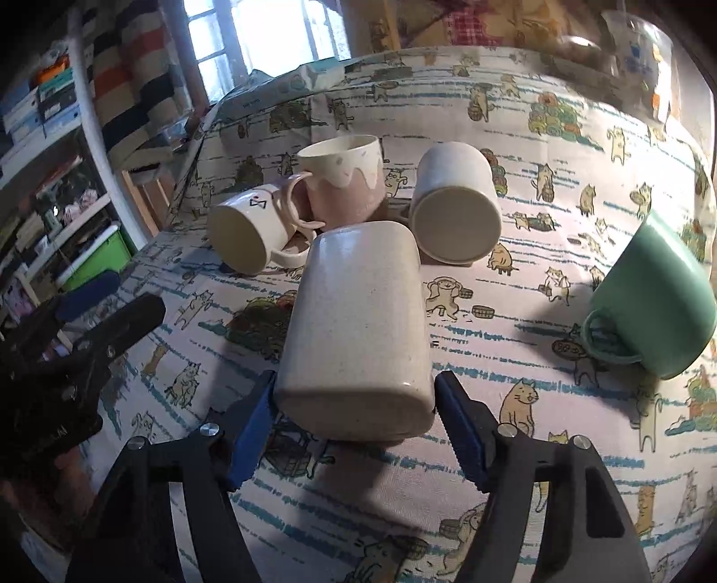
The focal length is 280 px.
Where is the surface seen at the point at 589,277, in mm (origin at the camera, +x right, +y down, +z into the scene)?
(206, -23, 181)

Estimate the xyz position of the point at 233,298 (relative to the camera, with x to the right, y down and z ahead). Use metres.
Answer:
(-0.119, -0.005, 0.243)

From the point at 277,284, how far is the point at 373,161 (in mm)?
144

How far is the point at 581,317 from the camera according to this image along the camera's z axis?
158 millimetres

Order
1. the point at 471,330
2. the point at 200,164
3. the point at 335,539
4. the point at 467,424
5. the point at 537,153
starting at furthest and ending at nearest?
the point at 200,164, the point at 537,153, the point at 471,330, the point at 335,539, the point at 467,424

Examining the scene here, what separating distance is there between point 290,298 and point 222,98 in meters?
0.500

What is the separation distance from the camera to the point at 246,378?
17.6 cm

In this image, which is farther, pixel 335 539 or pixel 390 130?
pixel 390 130

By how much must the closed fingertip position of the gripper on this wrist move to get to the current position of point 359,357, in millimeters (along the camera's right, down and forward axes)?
(-1, -18, -33)

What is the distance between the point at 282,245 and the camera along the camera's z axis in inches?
10.01

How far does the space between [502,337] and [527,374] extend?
0.032 metres

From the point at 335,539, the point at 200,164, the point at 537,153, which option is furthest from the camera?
the point at 200,164

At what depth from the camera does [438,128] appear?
29.2 centimetres

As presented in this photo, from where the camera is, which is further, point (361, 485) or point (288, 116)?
point (288, 116)

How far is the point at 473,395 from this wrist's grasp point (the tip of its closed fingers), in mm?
67

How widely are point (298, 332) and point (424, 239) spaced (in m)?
0.144

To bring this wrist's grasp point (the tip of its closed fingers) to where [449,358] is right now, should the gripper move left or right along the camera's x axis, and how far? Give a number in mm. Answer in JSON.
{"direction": "right", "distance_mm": 55}

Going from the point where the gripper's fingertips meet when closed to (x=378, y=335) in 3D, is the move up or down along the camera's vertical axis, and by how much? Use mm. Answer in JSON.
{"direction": "up", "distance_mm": 25}

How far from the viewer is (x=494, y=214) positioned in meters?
0.176

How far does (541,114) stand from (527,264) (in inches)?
8.25

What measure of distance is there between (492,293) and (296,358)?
0.518 ft

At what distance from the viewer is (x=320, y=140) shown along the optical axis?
36.4 cm

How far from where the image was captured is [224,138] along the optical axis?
1.378ft

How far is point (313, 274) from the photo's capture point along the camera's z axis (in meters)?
0.132

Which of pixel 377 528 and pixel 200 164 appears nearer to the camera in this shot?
pixel 377 528

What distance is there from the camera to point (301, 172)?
0.227 m

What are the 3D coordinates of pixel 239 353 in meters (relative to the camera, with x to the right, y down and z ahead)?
(-0.090, 0.038, 0.193)
